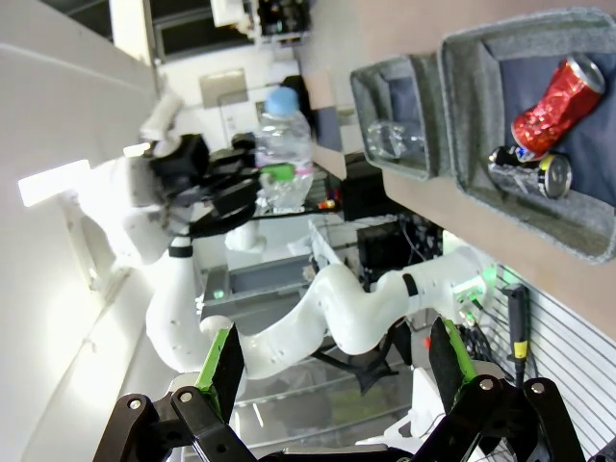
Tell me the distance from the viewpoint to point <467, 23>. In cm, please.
42.1 cm

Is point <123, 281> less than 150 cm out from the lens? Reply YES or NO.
NO

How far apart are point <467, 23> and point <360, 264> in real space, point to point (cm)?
274.4 cm

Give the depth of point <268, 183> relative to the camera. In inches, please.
16.4 in

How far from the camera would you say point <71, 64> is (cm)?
239.6 cm

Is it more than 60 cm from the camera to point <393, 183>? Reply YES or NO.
YES

